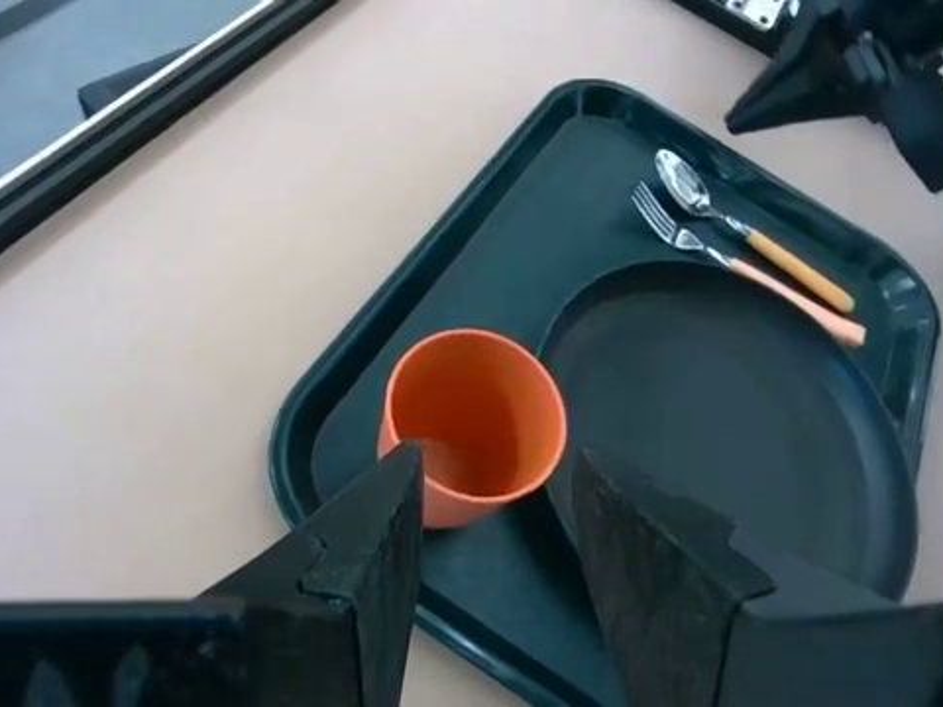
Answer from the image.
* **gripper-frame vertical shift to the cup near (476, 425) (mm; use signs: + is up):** -91
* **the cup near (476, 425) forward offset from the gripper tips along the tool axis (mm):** 207
